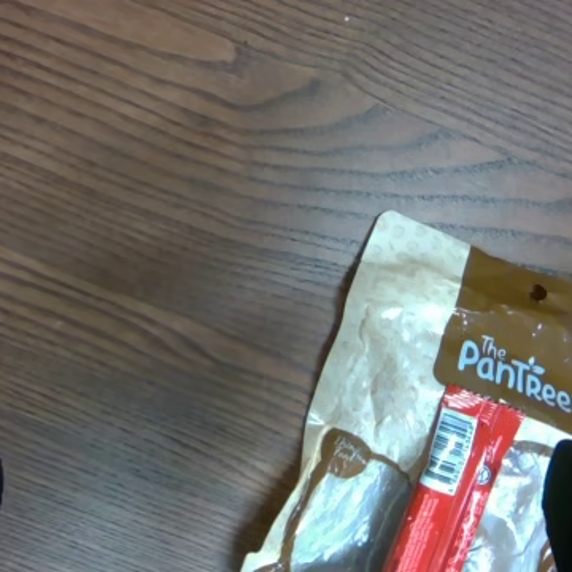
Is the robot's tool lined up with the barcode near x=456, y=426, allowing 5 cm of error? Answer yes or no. No.
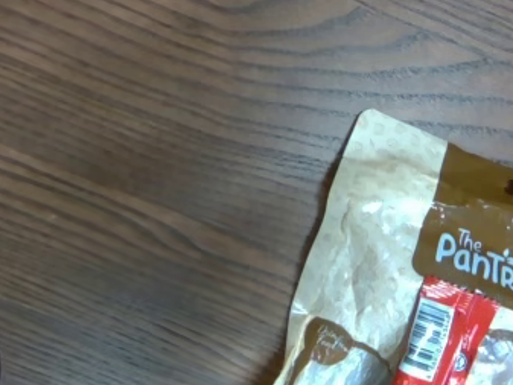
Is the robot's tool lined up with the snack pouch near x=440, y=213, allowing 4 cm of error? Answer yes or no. No.
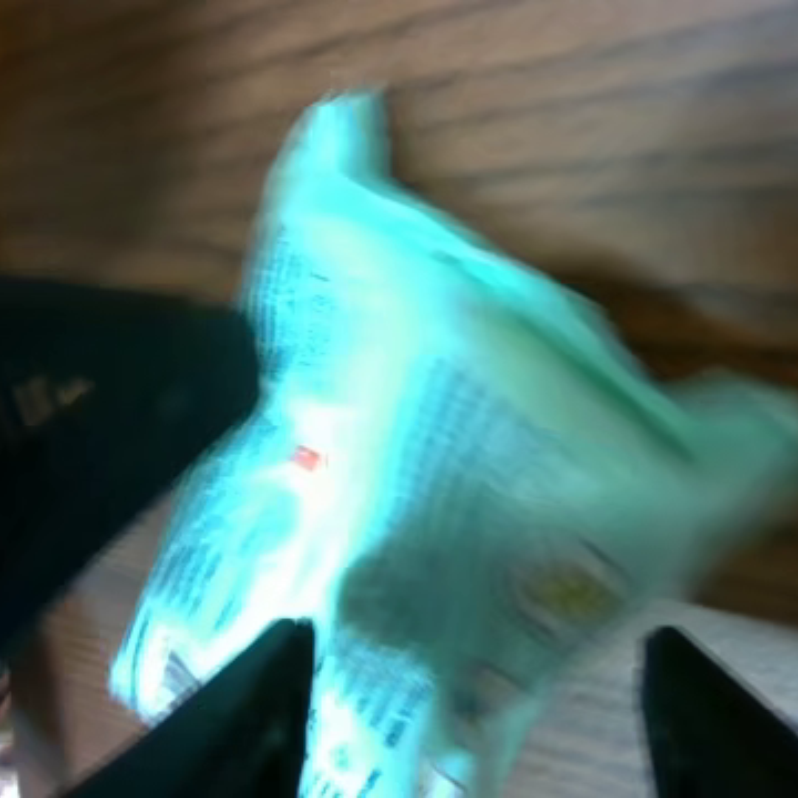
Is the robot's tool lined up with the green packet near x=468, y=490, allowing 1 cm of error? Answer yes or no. No.
